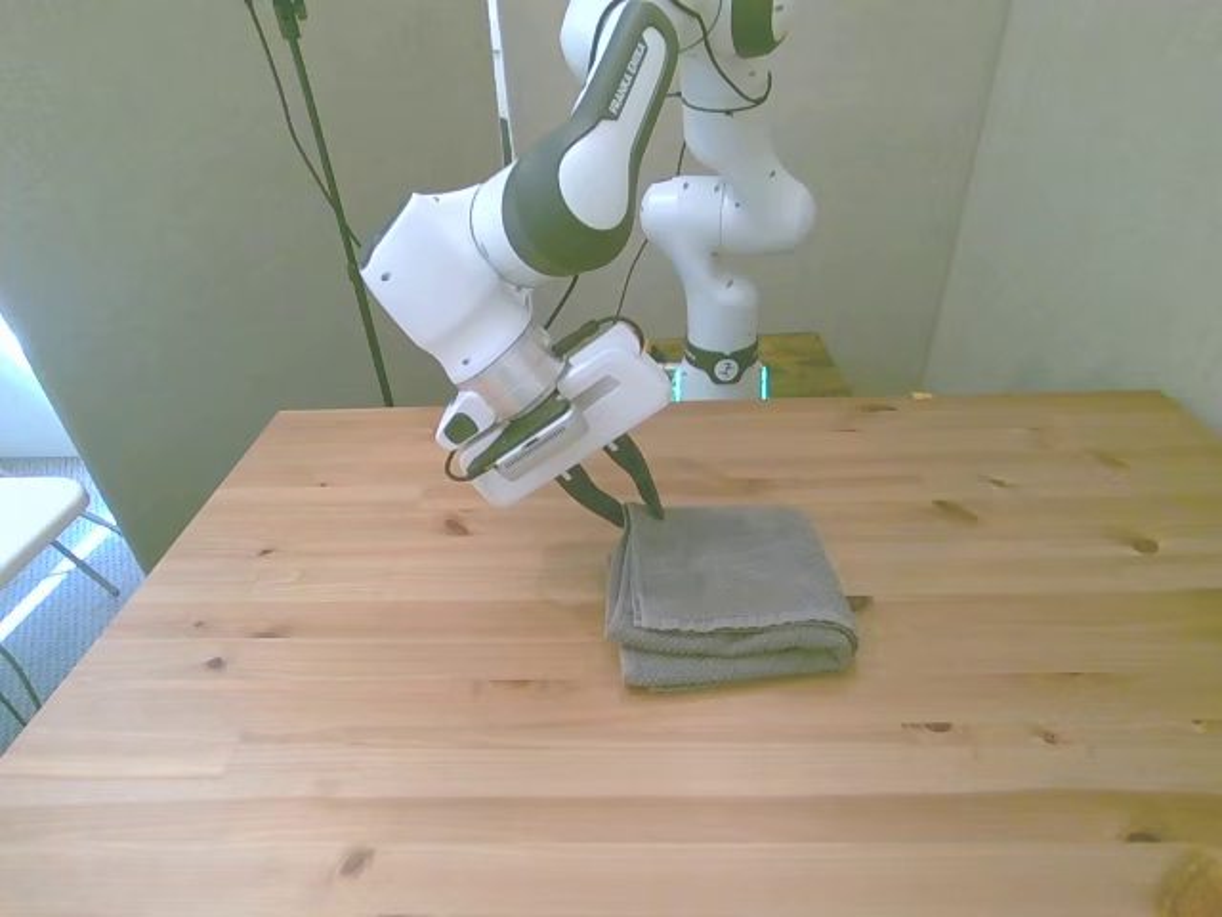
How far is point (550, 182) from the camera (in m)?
0.52
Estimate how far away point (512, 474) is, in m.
0.68
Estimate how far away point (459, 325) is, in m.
0.58
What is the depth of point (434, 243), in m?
0.56
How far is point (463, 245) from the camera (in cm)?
57.7
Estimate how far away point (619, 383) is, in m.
0.62
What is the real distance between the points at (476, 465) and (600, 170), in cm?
27.6
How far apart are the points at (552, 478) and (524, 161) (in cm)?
27.8
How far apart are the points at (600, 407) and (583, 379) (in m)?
0.03
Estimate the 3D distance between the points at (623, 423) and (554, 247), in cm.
16.9
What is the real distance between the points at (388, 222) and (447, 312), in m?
0.08
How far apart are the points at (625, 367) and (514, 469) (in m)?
0.14
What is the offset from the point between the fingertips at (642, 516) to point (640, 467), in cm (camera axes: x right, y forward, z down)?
-0.3, -3.9, -4.8
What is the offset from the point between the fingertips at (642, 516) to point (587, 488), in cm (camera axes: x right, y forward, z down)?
-5.2, -2.9, -2.9
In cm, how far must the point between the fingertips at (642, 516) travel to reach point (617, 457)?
7.9
